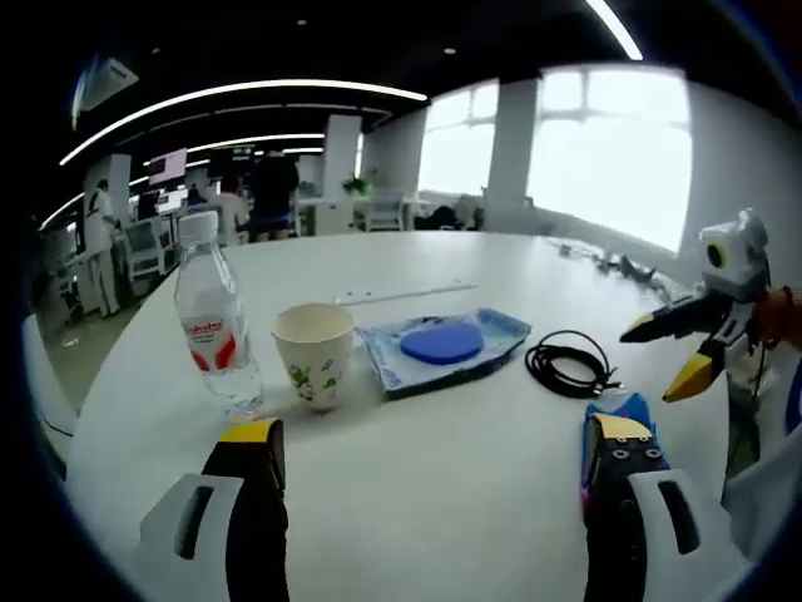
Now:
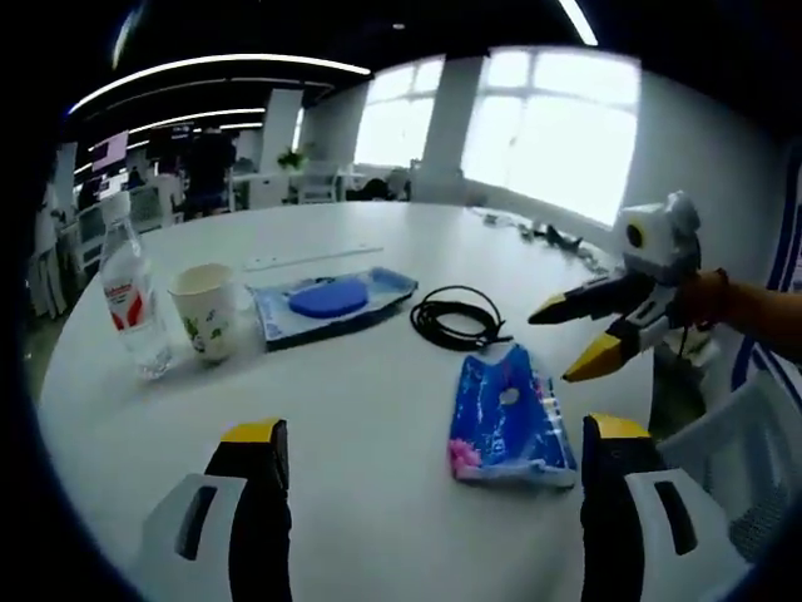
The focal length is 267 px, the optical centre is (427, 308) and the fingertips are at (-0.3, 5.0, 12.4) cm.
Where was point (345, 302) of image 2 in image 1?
[462, 348]
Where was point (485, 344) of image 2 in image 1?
[601, 391]
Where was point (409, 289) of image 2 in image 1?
[522, 333]
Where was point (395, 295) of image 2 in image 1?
[511, 340]
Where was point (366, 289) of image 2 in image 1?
[479, 332]
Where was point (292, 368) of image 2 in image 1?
[414, 420]
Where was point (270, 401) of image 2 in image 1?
[391, 457]
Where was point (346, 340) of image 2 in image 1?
[466, 388]
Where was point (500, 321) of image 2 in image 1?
[610, 369]
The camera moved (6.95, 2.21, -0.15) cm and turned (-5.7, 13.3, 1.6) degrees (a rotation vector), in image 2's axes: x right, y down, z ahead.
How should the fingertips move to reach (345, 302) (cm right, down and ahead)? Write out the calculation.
Match in image 1: (462, 348)
Lens distortion: too large to triangulate
Depth ~ 31.6 cm
Right of the camera ~ -10.1 cm
Down from the camera ~ -0.7 cm
From the fingertips = (right, down, depth) - fingertips = (-10.1, -0.7, 31.6) - (-0.3, 5.0, 12.4) = (-9.8, -5.7, 19.2) cm
Is that point where the fingertips would close? no
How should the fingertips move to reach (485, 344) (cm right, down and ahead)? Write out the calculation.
Match in image 1: (601, 391)
Lens distortion: too large to triangulate
Depth ~ 30.0 cm
Right of the camera ~ 6.7 cm
Down from the camera ~ 4.1 cm
From the fingertips = (right, down, depth) - fingertips = (6.7, 4.1, 30.0) - (-0.3, 5.0, 12.4) = (7.0, -0.9, 17.6) cm
Is that point where the fingertips would close? no
